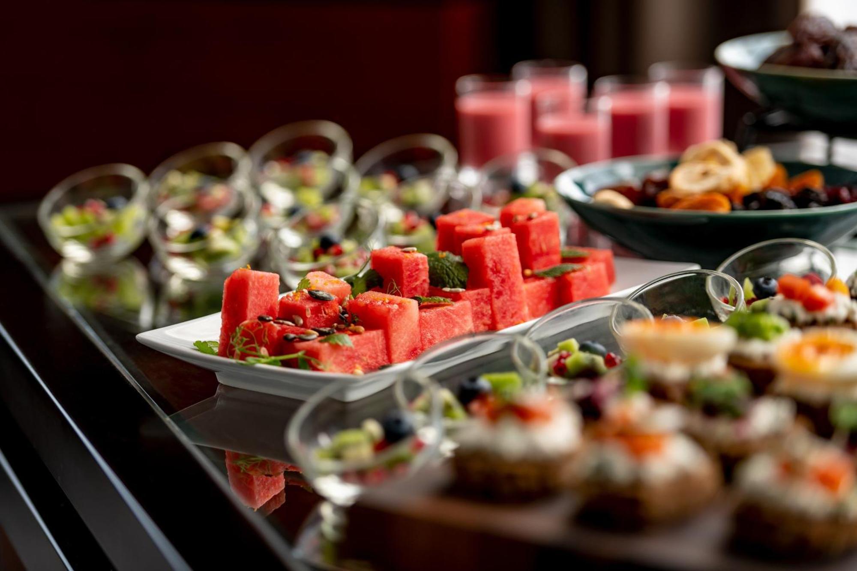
Any idea how wide the watermelon slice on plate near x=498, y=277 is?
3.3cm

Any idea how wide the tall drinking glass near x=491, y=118 is?
7.0cm

Based on this photo, what's the distance between the watermelon slice on plate near x=498, y=277 and the tall drinking glass near x=491, y=118?
54.9cm

Determine the length of the dried fruit in bowl near x=704, y=202.
4.0cm

